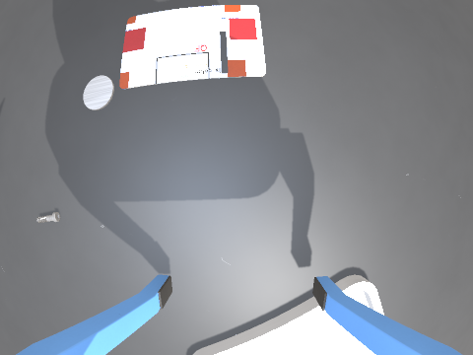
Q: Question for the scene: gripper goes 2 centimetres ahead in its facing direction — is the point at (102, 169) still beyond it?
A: nope
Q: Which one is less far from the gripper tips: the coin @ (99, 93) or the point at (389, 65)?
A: the coin @ (99, 93)
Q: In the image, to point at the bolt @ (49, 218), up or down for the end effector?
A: up
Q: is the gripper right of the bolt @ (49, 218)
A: yep
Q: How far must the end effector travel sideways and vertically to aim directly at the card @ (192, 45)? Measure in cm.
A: 2.9 centimetres to the left; 13.3 centimetres up
